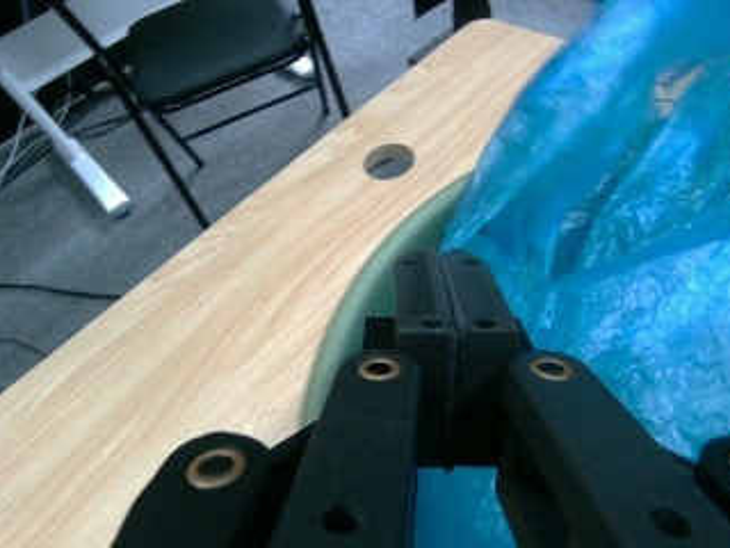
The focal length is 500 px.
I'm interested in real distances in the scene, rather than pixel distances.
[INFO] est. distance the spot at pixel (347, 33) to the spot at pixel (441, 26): 34.5 cm
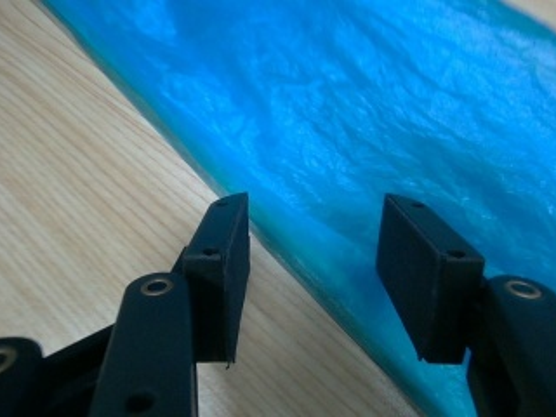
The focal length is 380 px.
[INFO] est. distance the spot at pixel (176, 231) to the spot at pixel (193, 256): 4.9 cm
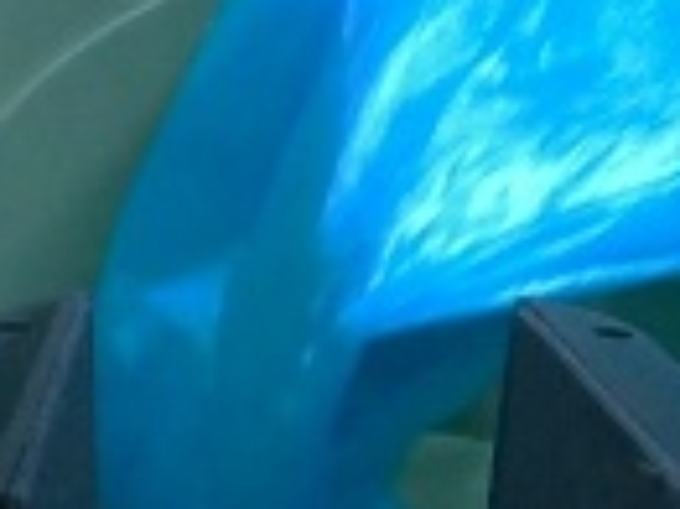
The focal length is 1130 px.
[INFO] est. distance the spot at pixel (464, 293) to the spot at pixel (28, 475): 7.3 cm
